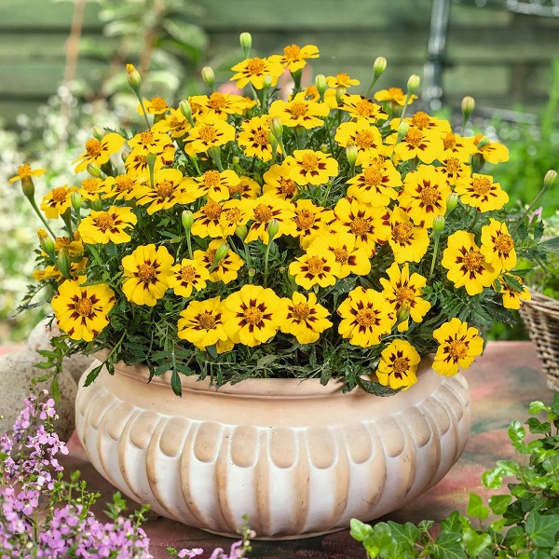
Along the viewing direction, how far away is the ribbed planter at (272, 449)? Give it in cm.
about 97.0 cm

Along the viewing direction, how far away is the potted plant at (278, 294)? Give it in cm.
about 98.5 cm

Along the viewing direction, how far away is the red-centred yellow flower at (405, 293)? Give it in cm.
about 95.3 cm

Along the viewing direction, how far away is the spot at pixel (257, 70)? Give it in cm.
about 105.3 cm

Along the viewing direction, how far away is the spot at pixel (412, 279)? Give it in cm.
about 95.8 cm

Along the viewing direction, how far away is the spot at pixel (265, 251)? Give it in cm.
about 96.7 cm

